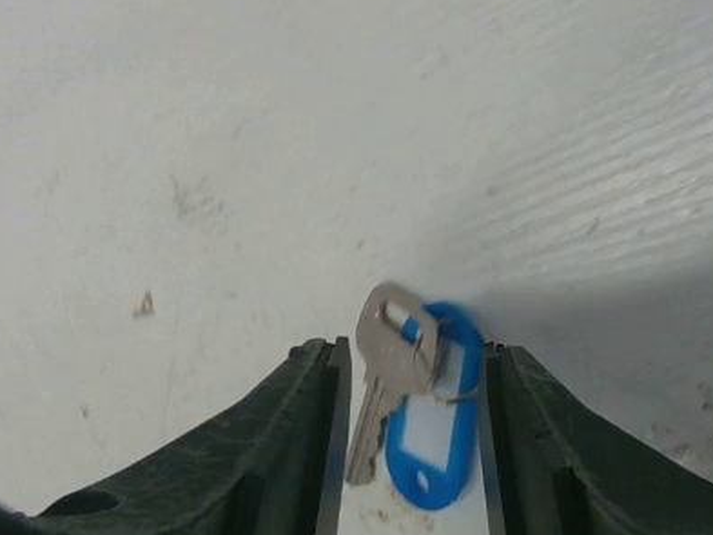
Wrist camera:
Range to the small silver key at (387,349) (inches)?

The estimated depth of the small silver key at (387,349) from the camera is 7.2 in.

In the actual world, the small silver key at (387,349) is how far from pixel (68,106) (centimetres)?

The direct distance between the small silver key at (387,349) and pixel (68,106) works out to 13.0 cm.

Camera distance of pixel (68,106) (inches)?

The depth of pixel (68,106) is 9.6 in.

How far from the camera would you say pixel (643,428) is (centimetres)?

The range from the camera to pixel (643,428) is 15.1 cm.

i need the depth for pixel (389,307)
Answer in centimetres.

The distance between the lens and pixel (389,307) is 18.2 cm.

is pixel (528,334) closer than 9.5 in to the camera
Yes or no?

yes

